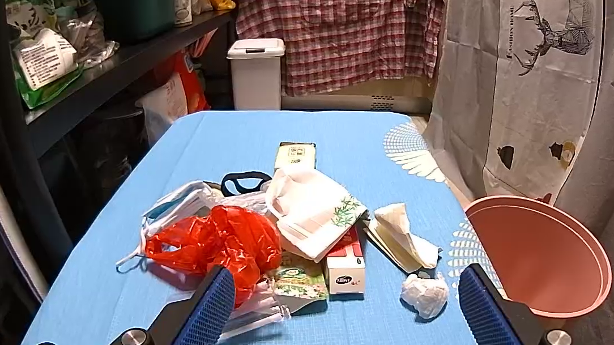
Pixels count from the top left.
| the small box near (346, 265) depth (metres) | 0.31 |
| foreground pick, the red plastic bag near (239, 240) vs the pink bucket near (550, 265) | red plastic bag |
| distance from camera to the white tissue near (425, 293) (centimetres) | 28 |
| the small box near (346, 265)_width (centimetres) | 4 |
